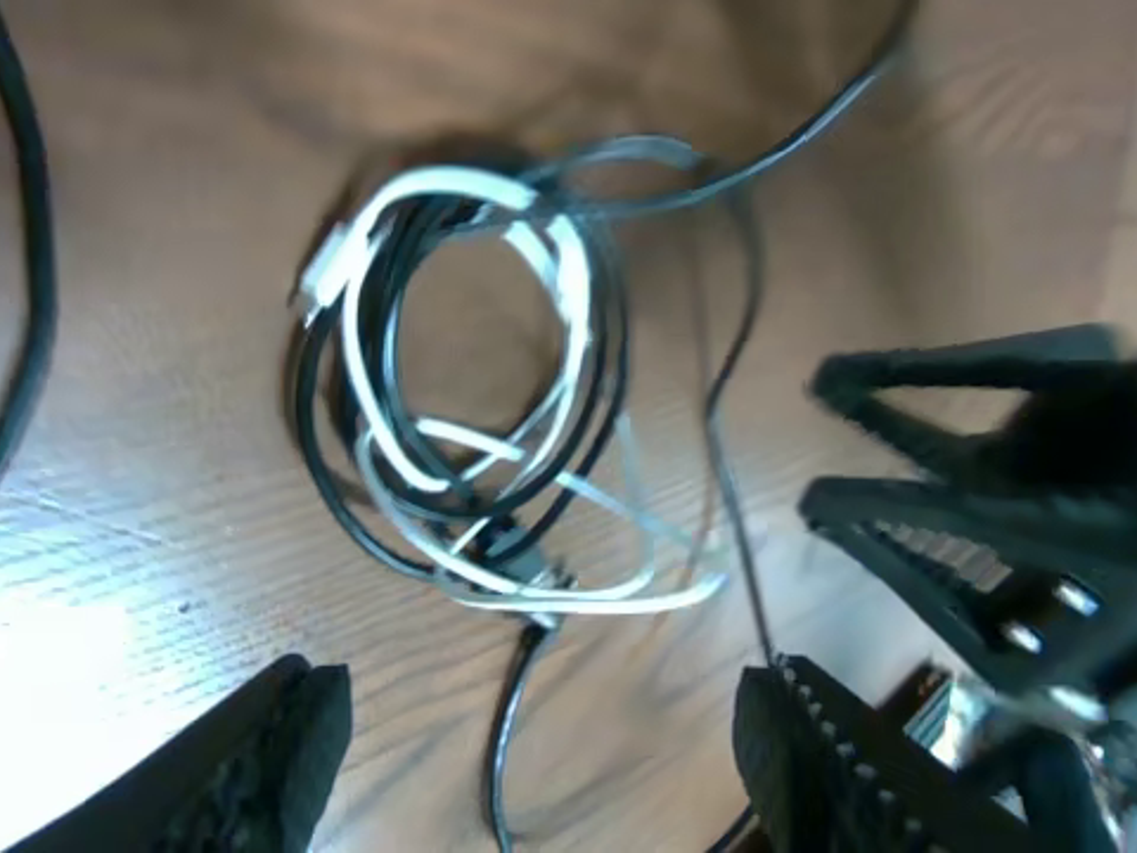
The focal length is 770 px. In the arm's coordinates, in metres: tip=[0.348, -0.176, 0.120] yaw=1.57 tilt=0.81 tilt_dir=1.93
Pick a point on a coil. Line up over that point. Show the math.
Coil: at (470, 406)
Where the gripper would land: (173, 491)
Error right in the image ~ 0.088 m
Error up in the image ~ 0.011 m
Image right, in the arm's axes = (cos(yaw), sin(yaw)) = (cos(1.57), sin(1.57)) = (0.001, 1.000)
Image up, in the arm's axes = (-sin(yaw), cos(yaw)) = (-1.000, 0.001)
Move = error right * image right + error up * image up = 0.088 * (0.001, 1.000) + 0.011 * (-1.000, 0.001) = (-0.011, 0.088) m
Goal = tip + move = (0.348, -0.176) + (-0.011, 0.088) = (0.337, -0.088) m
Length of the move = sqrt((-0.011)**2 + 0.088**2) = 0.089 m
Already lined up (within 0.02 m)? 0.089 >= 0.02, so no
